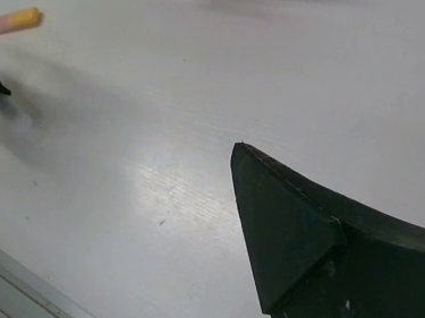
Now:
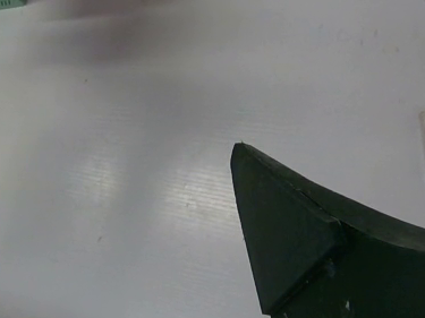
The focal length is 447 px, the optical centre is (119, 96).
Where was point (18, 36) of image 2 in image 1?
out of view
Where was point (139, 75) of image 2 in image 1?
[244, 67]
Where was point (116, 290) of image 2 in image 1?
[166, 279]
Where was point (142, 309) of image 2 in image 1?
[190, 306]
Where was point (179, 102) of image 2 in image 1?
[282, 106]
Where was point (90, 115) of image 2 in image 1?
[179, 95]
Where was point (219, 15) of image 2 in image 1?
[348, 27]
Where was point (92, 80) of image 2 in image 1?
[190, 61]
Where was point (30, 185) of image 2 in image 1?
[98, 148]
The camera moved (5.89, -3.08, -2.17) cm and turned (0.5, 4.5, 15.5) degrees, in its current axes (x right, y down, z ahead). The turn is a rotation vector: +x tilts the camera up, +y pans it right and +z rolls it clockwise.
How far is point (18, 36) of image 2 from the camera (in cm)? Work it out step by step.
Same point in image 1: out of view, so can't triangulate
Depth ~ 59.4 cm
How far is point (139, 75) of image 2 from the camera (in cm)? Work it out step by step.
Same point in image 1: (244, 67)
Lens distortion: small
Corrected for the turn = (244, 67) rotated by (-0.5, -4.5, -15.5) degrees = (196, 44)
Parallax in x = 196 - 139 = 57 px
Pixels from centre = 196 - 119 = 77 px
Depth = (focal length * move right - pixels from centre * move ahead) / parallax = (447 * 5.89 - 77 * (-2.17)) / 57 = (2632.83 - (-167.09)) / 57 = 2799.92 / 57 = 49.1 cm
